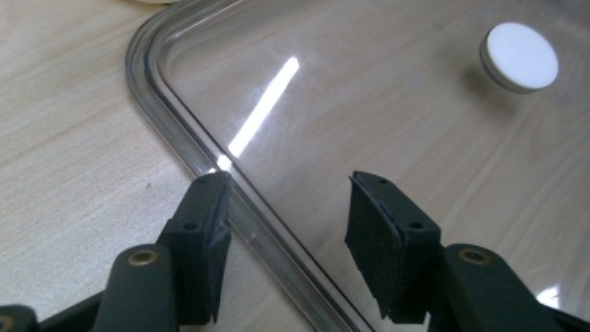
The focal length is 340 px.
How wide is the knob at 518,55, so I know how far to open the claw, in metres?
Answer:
approx. 0.038 m
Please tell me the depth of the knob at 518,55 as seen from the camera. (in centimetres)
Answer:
approx. 16.4 cm
